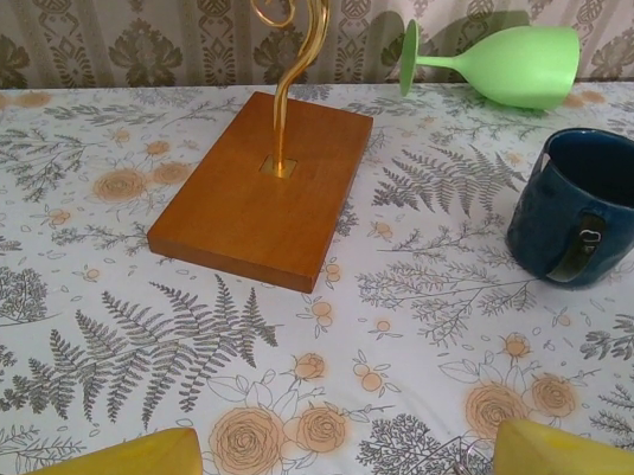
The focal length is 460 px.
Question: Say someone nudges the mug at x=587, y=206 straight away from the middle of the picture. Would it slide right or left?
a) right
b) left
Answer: a) right

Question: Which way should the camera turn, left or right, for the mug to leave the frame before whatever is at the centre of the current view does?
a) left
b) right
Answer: a) left

